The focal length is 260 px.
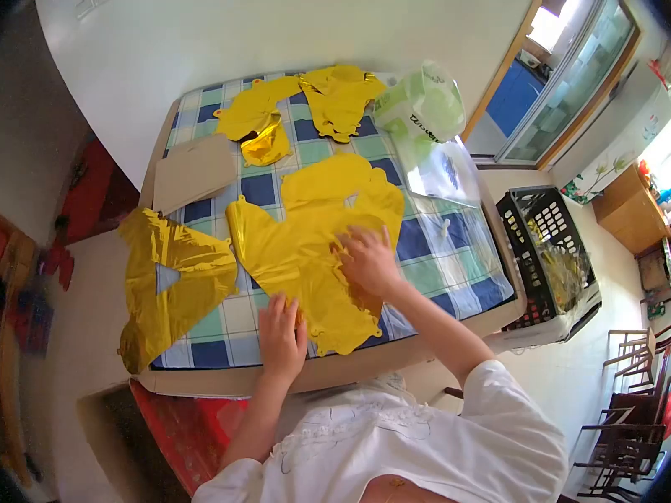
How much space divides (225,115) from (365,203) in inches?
19.55

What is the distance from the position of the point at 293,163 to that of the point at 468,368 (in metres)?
0.556

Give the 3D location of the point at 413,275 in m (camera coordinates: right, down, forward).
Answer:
(0.157, 0.048, 0.504)

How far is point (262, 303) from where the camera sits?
1.513 ft

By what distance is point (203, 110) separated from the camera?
64.5cm

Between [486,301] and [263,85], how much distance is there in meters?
0.891

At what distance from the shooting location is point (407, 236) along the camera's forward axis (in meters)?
0.537

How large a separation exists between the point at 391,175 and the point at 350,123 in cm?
20.6

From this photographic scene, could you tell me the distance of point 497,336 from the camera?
714mm

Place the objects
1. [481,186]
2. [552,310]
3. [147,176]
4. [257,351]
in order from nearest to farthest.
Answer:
[257,351] < [552,310] < [147,176] < [481,186]

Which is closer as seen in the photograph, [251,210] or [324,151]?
[251,210]

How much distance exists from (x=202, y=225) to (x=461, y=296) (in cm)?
57.1

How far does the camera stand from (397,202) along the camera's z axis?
56.0 cm

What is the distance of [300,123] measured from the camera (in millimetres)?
636

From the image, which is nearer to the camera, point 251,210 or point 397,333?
point 397,333

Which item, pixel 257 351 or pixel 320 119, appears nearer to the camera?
pixel 257 351

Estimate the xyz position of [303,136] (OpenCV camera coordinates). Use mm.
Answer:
(-82, -292, 609)

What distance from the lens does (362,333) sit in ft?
1.462

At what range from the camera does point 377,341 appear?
449 mm

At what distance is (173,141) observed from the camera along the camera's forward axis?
23.24 inches

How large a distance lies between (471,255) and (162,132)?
0.927 m

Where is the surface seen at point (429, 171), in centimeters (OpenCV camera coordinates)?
(24.0, -20.2, 60.4)

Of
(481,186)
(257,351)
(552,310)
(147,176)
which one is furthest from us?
(481,186)
